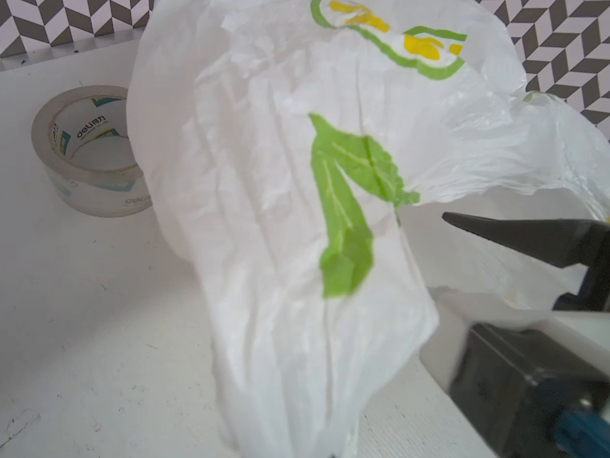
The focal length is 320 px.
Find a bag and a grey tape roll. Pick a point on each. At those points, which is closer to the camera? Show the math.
Bag: pixel (328, 110), depth ≈ 8.8 cm
Grey tape roll: pixel (81, 145), depth ≈ 30.7 cm
Compare the depths: 8.8 < 30.7
Closer to the camera: bag
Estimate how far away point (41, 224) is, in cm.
26.7
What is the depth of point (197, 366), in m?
0.251
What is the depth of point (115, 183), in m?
0.252
